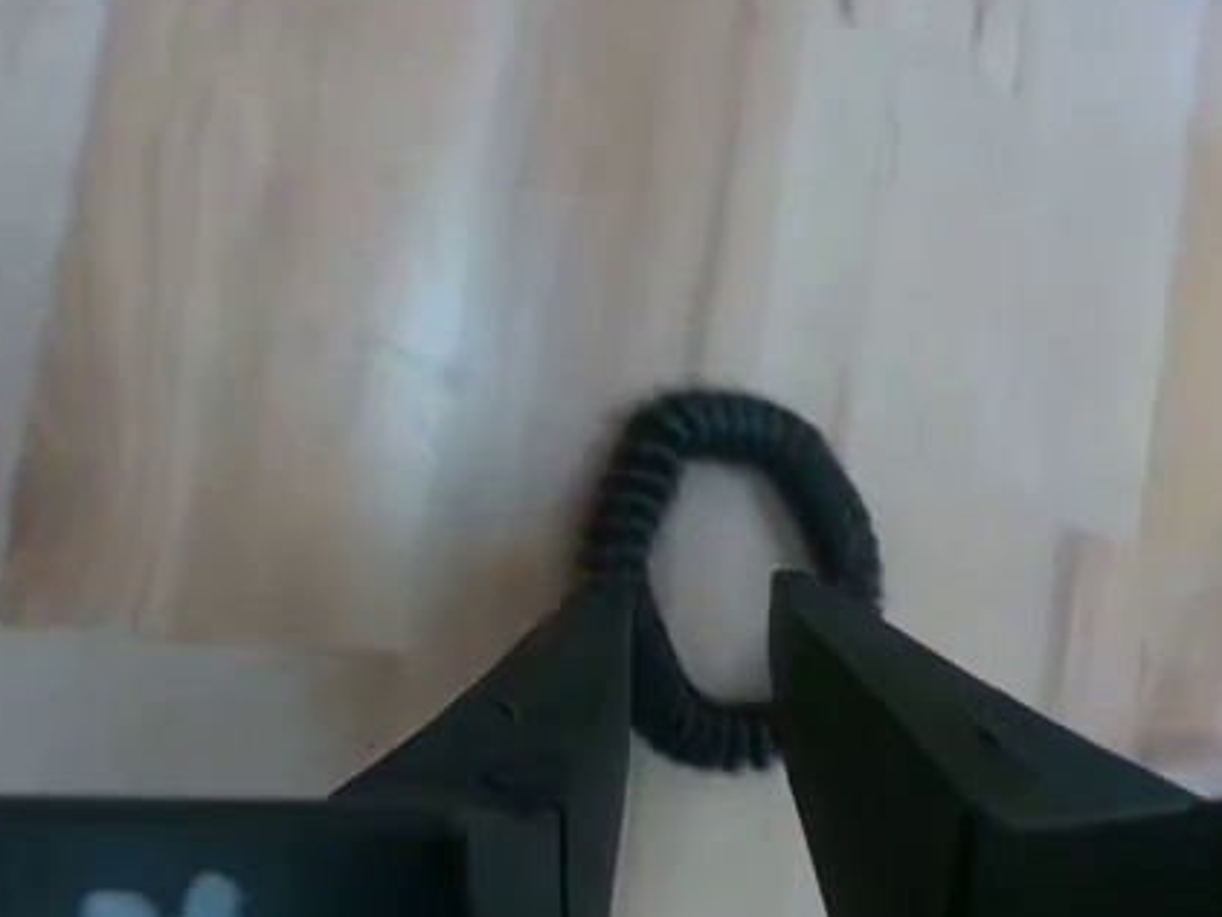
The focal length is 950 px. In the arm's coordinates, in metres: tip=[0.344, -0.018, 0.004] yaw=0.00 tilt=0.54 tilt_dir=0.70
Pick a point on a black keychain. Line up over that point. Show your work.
Black keychain: at (712, 590)
Going straight down, the gripper lands at: (629, 573)
Error right in the picture ≈ 0.013 m
Error up in the picture ≈ -0.003 m
Picture right, in the arm's axes = (cos(yaw), sin(yaw)) = (cos(0.00), sin(0.00)) = (1.000, 0.000)
Picture up, in the arm's axes = (-sin(yaw), cos(yaw)) = (0.000, 1.000)
Move = error right × picture right + error up × picture up = 0.013 × (1.000, 0.000) + (-0.003) × (0.000, 1.000) = (0.013, -0.003) m
New position = tip + move = (0.344, -0.018) + (0.013, -0.003) = (0.357, -0.021) m
Distance to move = √(0.013² + (-0.003)²) = 0.013 m
Lined up before moving (within 0.02 m)? 0.013 < 0.02, so yes
